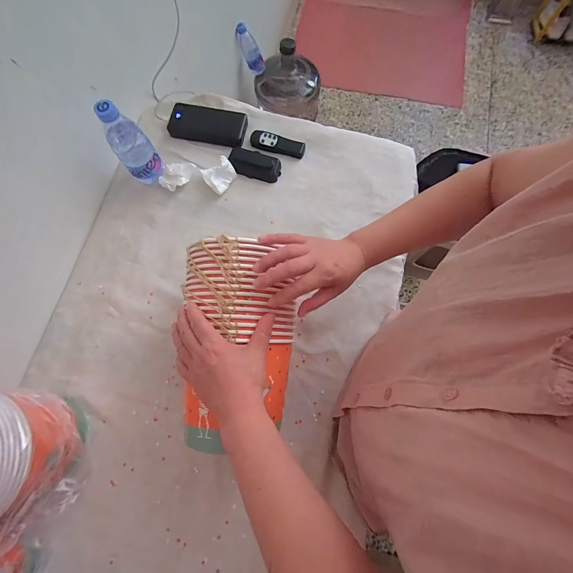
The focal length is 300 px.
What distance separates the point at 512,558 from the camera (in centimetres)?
14.8

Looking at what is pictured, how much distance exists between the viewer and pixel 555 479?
0.491ft

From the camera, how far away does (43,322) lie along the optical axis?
546mm

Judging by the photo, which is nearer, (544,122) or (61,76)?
(61,76)

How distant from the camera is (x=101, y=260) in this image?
56.3 centimetres

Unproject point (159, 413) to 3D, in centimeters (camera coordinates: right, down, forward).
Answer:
(-20.7, 20.7, 48.3)

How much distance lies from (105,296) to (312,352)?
38.6 cm

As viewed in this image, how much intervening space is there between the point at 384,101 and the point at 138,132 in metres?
1.535

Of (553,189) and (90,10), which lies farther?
(90,10)

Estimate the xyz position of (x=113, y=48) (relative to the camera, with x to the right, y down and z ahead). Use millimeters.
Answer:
(-399, -548, 687)

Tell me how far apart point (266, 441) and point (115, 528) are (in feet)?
1.138

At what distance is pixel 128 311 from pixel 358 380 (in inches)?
16.20

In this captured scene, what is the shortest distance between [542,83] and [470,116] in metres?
0.557

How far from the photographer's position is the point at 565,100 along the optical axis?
1.675 metres

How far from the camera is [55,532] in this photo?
0.434 m

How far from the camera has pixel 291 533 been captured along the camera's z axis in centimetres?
24.5

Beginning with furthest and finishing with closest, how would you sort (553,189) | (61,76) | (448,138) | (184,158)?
1. (448,138)
2. (61,76)
3. (184,158)
4. (553,189)

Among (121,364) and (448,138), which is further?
(448,138)

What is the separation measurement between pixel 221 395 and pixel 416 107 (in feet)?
6.155

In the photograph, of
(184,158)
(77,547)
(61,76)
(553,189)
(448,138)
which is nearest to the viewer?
(553,189)

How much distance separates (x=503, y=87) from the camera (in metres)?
1.679

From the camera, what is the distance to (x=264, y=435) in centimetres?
29.2

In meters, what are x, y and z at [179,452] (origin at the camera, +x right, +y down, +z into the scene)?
(-0.167, 0.260, 0.465)
